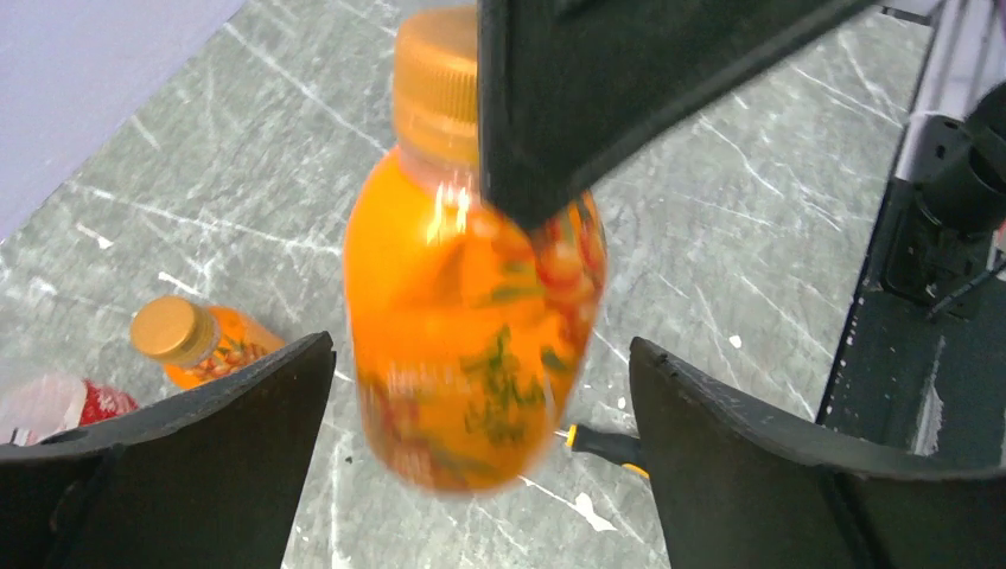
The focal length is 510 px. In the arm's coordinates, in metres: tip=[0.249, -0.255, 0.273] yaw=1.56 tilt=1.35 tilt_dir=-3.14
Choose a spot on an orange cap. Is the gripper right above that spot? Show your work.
Orange cap: pixel (438, 34)
Spot straight below the gripper: (480, 347)
Gap right in the picture ≈ 0.000 m
Gap up in the picture ≈ 0.027 m
Picture right, in the arm's axes = (cos(yaw), sin(yaw)) = (cos(1.56), sin(1.56)) = (0.011, 1.000)
Picture up, in the arm's axes = (-sin(yaw), cos(yaw)) = (-1.000, 0.011)
Move = gap right × picture right + gap up × picture up = 0.000 × (0.011, 1.000) + 0.027 × (-1.000, 0.011) = (-0.027, 0.000) m
Goal = tip + move = (0.249, -0.255) + (-0.027, 0.000) = (0.222, -0.255) m
Distance to move = √((-0.027)² + 0.000²) = 0.027 m
Lined up (within 0.02 m)? 0.027 ≥ 0.02, so no
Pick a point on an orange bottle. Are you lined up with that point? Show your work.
Orange bottle: pixel (204, 340)
Spot straight below the gripper: (480, 347)
Gap right in the picture ≈ -0.190 m
Gap up in the picture ≈ 0.058 m
Picture right, in the arm's axes = (cos(yaw), sin(yaw)) = (cos(1.56), sin(1.56)) = (0.011, 1.000)
Picture up, in the arm's axes = (-sin(yaw), cos(yaw)) = (-1.000, 0.011)
Move = gap right × picture right + gap up × picture up = -0.190 × (0.011, 1.000) + 0.058 × (-1.000, 0.011) = (-0.060, -0.189) m
Goal = tip + move = (0.249, -0.255) + (-0.060, -0.189) = (0.189, -0.444) m
Distance to move = √((-0.060)² + (-0.189)²) = 0.198 m
Lined up (within 0.02 m)? 0.198 ≥ 0.02, so no
